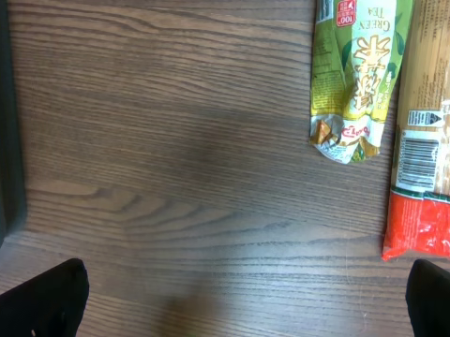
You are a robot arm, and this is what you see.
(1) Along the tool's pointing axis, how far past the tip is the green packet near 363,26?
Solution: about 0.135 metres
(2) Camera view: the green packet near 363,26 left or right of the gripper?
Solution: right
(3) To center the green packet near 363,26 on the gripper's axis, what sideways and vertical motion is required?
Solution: 0.075 metres right, then 0.070 metres up
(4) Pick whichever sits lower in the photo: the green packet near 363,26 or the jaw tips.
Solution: the jaw tips
